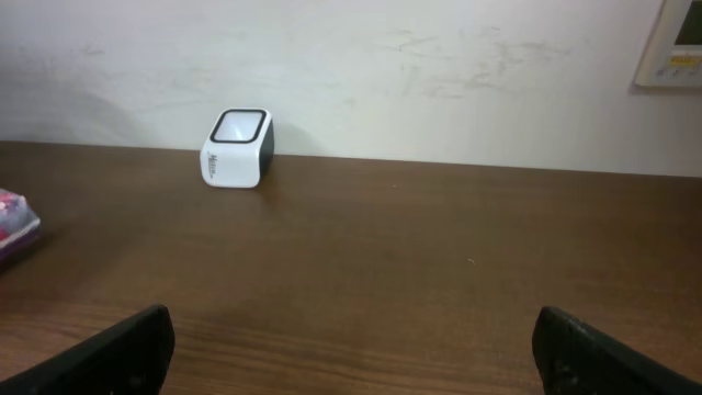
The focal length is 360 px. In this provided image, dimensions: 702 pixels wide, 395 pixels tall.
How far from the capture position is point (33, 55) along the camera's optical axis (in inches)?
24.72

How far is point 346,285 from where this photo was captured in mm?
352

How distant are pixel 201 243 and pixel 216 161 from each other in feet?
0.48

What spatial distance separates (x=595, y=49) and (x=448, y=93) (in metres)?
0.21

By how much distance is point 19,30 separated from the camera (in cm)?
61.0

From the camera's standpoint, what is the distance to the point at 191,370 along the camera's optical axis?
27.1 cm

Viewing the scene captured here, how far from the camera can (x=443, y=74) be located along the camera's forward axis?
546 millimetres

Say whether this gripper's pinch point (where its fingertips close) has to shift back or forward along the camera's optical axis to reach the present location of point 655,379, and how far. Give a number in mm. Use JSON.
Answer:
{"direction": "back", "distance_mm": 36}

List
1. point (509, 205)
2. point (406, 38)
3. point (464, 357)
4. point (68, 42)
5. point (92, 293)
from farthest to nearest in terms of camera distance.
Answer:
point (68, 42)
point (406, 38)
point (509, 205)
point (92, 293)
point (464, 357)

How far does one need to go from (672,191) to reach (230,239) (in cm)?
63.5

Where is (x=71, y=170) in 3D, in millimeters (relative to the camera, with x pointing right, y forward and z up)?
(-462, 591, 43)

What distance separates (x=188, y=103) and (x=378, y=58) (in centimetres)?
34.5

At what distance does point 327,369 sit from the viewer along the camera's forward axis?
0.27 metres

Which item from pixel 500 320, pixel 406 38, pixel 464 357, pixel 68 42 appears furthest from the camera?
pixel 68 42

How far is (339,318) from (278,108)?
40.9cm

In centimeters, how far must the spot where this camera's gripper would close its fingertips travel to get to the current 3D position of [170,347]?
4.8

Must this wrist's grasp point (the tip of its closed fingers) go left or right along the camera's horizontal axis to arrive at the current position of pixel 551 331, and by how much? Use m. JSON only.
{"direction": "right", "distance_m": 0.050}

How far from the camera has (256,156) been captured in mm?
508

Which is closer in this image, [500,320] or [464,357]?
[464,357]

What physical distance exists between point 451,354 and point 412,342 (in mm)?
31

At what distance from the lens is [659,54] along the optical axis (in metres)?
0.48

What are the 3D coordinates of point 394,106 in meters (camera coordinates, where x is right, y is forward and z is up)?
(0.076, 0.581, 0.146)

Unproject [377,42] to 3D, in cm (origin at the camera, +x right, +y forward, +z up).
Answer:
(4.6, 53.8, 23.4)

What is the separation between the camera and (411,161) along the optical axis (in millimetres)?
622

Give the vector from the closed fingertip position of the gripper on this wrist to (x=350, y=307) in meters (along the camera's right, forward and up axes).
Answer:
(0.003, 0.232, -0.067)

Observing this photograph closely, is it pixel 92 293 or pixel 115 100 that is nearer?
pixel 92 293

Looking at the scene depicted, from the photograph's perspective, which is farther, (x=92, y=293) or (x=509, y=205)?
(x=509, y=205)
